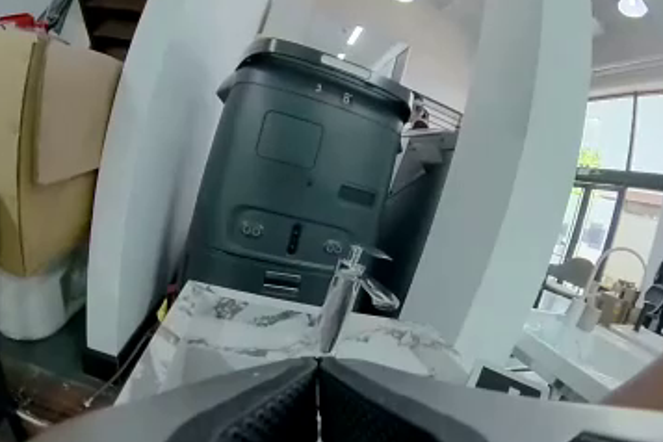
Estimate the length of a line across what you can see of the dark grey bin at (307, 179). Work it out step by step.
Real span ≈ 52.0 cm
Edges: (209, 154), (389, 191)
Span in the image = √((389 - 209)² + (191 - 154)²) = 184 px
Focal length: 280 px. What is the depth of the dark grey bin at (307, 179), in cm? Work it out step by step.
Depth = focal length × real span / span in the image = 280 × 52.0 / 184 = 79.1 cm
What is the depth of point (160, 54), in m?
0.537
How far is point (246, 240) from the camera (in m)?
0.724
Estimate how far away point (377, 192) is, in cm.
79.7
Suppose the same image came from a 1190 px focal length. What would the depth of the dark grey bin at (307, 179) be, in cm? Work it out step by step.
Depth = focal length × real span / span in the image = 1190 × 52.0 / 184 = 336.3 cm
